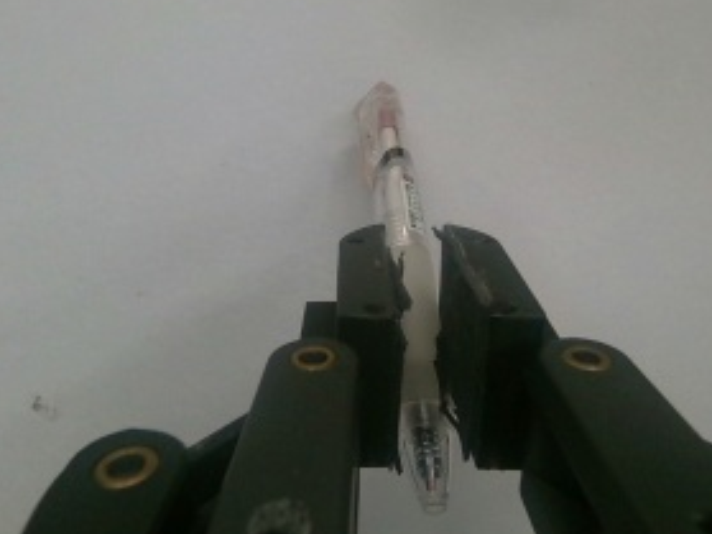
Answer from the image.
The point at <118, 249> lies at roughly 161 mm from the camera.
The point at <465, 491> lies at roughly 134 mm from the camera.
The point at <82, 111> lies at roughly 189 mm from the camera.
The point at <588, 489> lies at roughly 60 mm from the camera.
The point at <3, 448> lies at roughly 130 mm from the camera.
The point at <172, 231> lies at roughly 166 mm from the camera.
